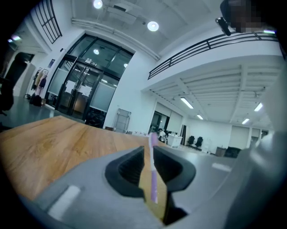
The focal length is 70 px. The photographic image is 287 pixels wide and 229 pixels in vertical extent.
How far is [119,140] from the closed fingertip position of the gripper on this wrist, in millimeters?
369

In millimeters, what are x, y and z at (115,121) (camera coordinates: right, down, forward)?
(-1139, 286, 2468)

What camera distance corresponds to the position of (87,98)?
212.6 centimetres

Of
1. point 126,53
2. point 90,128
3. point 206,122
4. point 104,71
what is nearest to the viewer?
point 90,128

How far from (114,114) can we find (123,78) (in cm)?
155.8

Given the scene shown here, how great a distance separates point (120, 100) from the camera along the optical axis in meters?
2.598

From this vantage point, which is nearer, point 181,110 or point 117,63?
point 117,63

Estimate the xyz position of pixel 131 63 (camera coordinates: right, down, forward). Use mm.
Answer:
(-658, -2326, 2649)

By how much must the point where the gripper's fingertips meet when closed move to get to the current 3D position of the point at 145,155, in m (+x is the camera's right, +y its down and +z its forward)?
(-0.008, 0.170, 0.215)

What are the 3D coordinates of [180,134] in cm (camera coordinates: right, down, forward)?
(275.9, 161.4, 485.9)

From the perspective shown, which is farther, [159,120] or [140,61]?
[159,120]

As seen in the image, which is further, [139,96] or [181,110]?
[181,110]

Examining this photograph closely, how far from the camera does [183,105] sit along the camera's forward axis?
3499mm

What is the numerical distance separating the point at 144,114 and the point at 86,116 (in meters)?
2.464

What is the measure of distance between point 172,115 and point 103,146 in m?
4.767

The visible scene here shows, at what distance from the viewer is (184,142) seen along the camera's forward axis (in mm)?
4392

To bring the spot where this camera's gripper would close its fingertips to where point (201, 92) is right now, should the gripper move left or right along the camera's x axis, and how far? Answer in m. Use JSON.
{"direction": "right", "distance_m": 1.918}

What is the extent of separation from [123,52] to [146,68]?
1507 mm

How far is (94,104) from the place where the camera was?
2.311 meters

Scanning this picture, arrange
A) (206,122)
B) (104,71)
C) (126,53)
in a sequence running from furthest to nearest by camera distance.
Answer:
(206,122)
(126,53)
(104,71)

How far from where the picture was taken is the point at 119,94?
2565 mm

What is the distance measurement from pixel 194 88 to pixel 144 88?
1.876 metres

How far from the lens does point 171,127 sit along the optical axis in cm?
453.8

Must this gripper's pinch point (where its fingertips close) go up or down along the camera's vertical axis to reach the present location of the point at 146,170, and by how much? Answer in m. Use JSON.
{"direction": "down", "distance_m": 0.159}

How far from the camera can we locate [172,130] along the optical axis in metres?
4.628

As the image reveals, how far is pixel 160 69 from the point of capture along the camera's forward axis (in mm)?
2438

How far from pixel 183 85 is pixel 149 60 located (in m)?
2.445
